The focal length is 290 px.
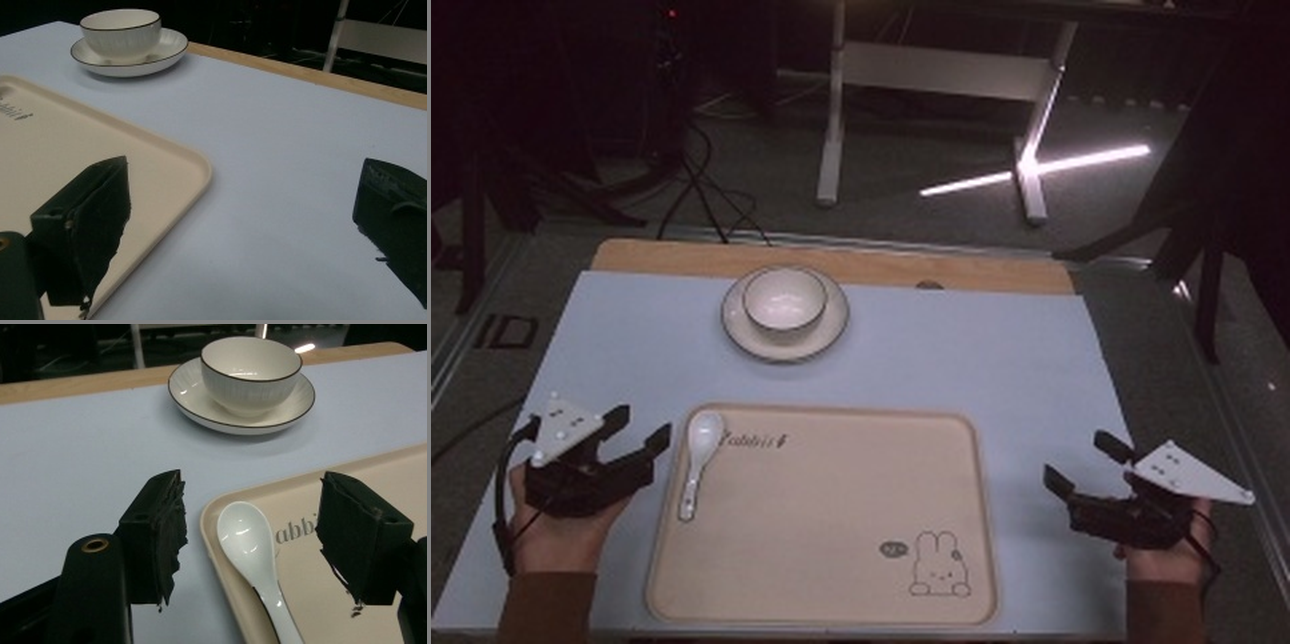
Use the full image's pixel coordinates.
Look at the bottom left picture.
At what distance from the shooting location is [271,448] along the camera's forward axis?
326 mm

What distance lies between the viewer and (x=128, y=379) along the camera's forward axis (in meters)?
0.460

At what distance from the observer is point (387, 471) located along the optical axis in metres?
0.301

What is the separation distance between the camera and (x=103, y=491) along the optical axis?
0.274 m

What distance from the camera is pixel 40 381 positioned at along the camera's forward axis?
0.445m

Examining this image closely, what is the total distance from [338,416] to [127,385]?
0.310 meters

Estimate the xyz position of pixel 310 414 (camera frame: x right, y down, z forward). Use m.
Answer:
(0.128, -0.092, 0.377)

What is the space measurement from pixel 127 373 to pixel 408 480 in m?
0.427

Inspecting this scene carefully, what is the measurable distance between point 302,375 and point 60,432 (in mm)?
308

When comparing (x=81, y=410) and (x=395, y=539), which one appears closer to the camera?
(x=395, y=539)

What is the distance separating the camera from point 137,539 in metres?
0.074

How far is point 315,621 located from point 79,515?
206 mm

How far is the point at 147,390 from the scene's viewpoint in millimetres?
402

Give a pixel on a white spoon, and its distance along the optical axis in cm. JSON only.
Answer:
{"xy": [256, 560], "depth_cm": 21.4}

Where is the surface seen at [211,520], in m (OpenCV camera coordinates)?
(-0.001, 0.031, 0.247)

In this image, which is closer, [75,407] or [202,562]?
[202,562]

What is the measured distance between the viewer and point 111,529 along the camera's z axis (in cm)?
24.5

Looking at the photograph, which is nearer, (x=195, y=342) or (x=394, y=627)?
(x=394, y=627)
